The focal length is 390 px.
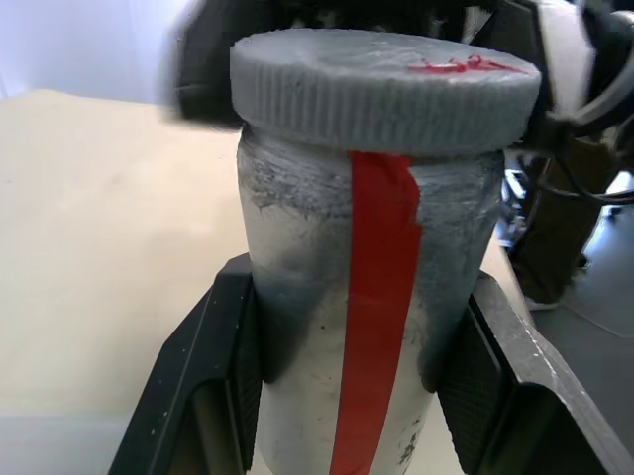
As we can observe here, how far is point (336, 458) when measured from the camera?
0.082 m

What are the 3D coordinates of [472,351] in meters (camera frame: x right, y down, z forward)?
(0.027, 0.019, 0.066)

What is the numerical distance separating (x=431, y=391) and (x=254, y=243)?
4.8 centimetres

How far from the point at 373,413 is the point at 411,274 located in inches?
1.27

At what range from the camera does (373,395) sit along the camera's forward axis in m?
0.071

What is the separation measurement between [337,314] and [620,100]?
0.211m

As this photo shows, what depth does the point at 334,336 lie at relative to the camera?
0.065 metres

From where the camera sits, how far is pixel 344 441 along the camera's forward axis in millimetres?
79

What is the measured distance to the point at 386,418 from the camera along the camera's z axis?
0.249 feet

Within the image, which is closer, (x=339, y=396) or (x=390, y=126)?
(x=390, y=126)

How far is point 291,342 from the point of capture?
70mm

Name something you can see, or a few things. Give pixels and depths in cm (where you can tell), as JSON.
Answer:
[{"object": "jar", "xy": [306, 298], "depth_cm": 6.3}, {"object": "grey lid", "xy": [385, 89]}]

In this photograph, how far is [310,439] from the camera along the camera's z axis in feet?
0.266

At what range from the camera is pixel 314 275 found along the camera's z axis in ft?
0.199

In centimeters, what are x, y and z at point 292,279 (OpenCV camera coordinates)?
(-0.4, 0.6, 6.3)

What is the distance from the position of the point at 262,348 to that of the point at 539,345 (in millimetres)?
50
